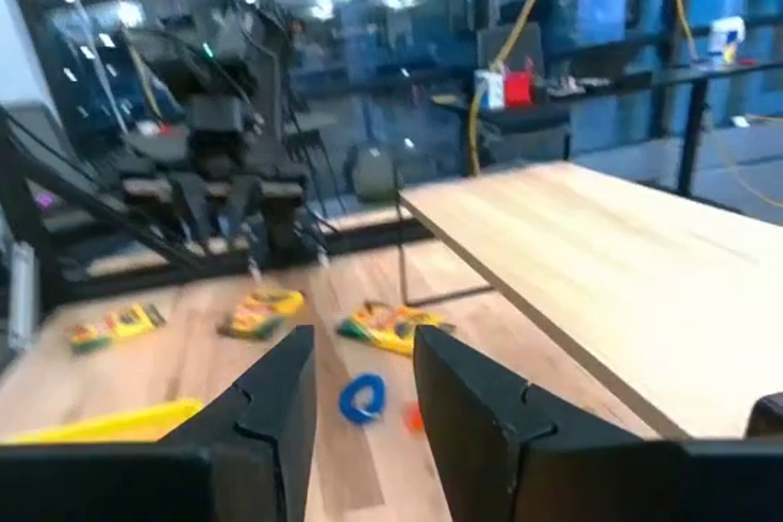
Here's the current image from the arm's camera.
the blue clip along-axis offset from the jaw tips ... 24 centimeters
Image vertical correction to aim the gripper at the blue clip ... Down
